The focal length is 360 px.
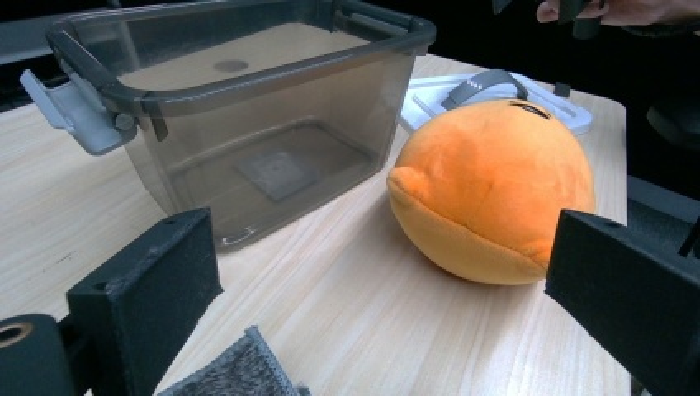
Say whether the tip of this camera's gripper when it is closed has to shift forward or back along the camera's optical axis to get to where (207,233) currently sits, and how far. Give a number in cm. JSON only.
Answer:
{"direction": "back", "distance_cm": 2.9}

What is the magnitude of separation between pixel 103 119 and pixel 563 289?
214 millimetres

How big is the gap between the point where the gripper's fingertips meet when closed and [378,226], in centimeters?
17.3

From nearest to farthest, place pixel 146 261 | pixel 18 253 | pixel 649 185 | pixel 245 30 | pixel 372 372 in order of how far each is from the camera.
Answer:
pixel 146 261 < pixel 372 372 < pixel 18 253 < pixel 245 30 < pixel 649 185

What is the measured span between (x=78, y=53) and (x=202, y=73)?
0.404 feet

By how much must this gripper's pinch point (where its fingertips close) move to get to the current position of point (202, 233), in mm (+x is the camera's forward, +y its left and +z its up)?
(-31, 44, -2)

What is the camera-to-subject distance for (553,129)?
221 millimetres

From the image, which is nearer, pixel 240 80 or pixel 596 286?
pixel 596 286

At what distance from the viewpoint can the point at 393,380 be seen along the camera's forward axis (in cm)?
19.5

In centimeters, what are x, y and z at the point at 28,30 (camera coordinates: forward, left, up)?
(153.8, 138.1, 72.2)

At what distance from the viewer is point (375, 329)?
0.713 feet

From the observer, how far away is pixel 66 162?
12.84 inches

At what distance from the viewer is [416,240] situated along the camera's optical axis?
228mm

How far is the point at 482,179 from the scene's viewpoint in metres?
0.197

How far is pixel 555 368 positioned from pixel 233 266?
210mm

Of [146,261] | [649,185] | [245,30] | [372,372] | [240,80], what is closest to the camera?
[146,261]

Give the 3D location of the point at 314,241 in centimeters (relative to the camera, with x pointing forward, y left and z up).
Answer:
(26.9, 2.5, -3.3)

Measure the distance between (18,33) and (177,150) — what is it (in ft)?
6.527

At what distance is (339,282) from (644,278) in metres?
0.192

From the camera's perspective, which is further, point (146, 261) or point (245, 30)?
point (245, 30)

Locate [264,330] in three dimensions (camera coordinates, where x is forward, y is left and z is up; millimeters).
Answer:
(212, 50, -79)

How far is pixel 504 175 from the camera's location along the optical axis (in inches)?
7.69

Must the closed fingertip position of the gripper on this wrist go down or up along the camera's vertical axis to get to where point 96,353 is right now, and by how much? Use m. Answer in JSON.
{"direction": "down", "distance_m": 0.018}

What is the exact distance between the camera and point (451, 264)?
0.732ft

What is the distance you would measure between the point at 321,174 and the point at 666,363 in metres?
0.232

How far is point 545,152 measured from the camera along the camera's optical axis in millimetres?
204

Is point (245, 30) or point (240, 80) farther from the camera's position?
point (245, 30)
